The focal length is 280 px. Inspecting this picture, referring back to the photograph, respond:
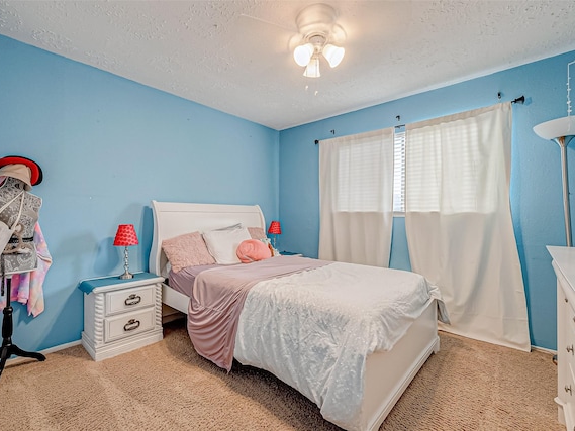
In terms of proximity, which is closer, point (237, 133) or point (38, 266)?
point (38, 266)

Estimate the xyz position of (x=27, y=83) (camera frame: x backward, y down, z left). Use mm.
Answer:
(-2196, -1093, 2148)

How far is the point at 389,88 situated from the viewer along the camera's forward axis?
3.06m

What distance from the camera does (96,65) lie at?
251cm

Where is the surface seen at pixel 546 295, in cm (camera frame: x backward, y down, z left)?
(-253, 70, -225)

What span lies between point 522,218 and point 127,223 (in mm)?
3799

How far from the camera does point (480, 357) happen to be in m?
2.41

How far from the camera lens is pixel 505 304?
2646 millimetres

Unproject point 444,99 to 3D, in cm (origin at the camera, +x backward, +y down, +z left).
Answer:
(-304, -124, -166)

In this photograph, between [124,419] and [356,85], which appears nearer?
[124,419]

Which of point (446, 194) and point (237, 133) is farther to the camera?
point (237, 133)

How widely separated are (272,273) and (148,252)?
4.88 feet

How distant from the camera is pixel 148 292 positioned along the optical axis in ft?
8.31

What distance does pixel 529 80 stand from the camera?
2599 mm

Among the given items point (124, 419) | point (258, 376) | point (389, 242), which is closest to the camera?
point (124, 419)

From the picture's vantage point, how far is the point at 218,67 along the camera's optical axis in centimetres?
256

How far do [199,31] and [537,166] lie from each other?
3082mm

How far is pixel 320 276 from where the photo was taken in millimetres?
2313

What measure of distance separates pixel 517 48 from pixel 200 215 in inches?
132

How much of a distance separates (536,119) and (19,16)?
4211 millimetres

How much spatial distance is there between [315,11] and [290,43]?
41cm

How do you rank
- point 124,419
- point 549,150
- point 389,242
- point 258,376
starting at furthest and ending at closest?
point 389,242
point 549,150
point 258,376
point 124,419

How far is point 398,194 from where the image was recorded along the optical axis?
11.0 ft
